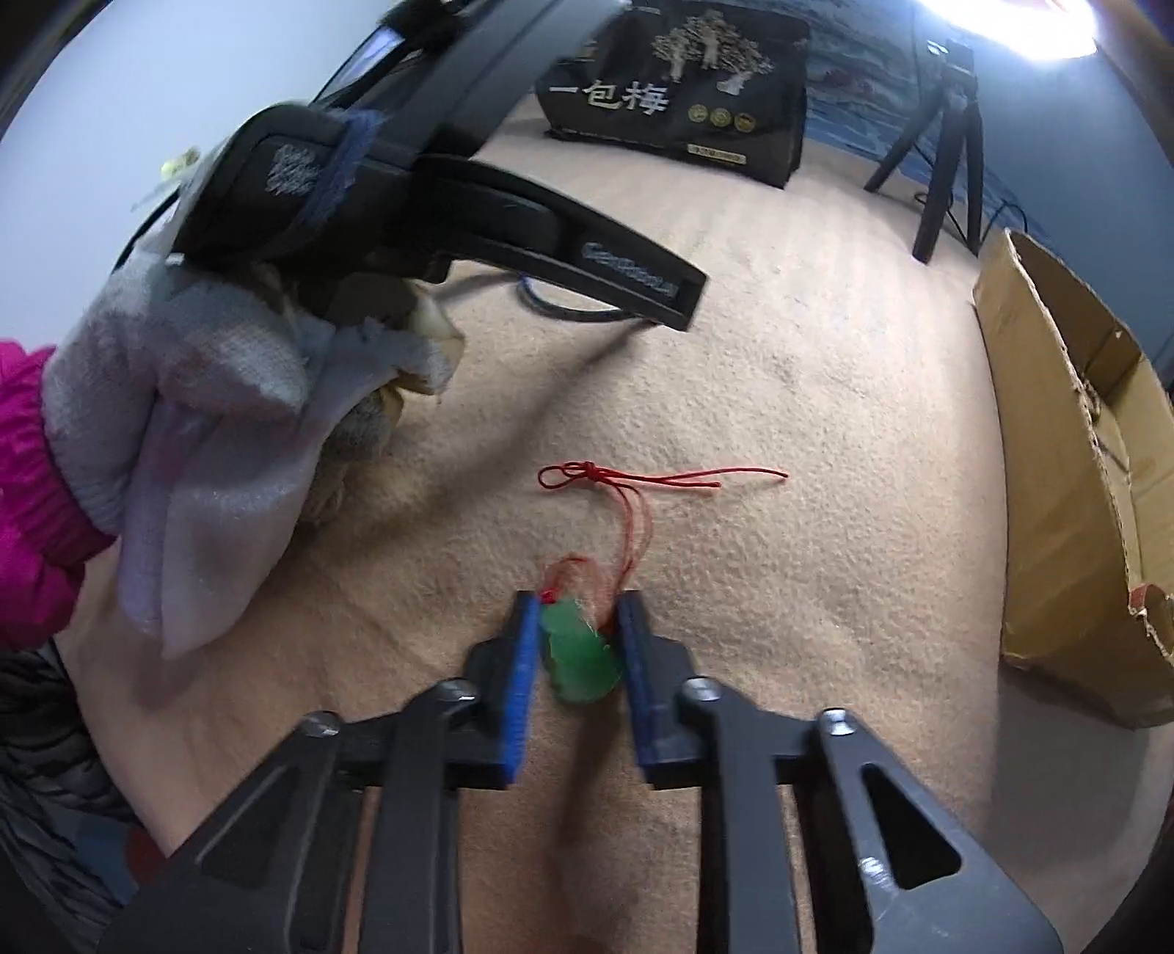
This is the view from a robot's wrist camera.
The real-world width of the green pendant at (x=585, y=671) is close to 1.6 cm.
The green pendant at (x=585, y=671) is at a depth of 11.1 cm.
